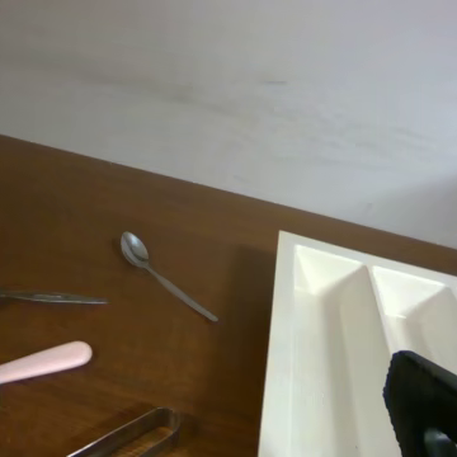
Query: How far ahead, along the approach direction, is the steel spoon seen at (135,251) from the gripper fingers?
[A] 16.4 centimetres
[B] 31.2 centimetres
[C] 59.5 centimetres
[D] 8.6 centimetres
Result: [B] 31.2 centimetres
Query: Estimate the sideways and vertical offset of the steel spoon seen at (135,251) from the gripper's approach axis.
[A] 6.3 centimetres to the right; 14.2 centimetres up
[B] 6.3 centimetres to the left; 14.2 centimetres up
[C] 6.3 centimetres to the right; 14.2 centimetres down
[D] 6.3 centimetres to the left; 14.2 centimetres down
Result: [D] 6.3 centimetres to the left; 14.2 centimetres down
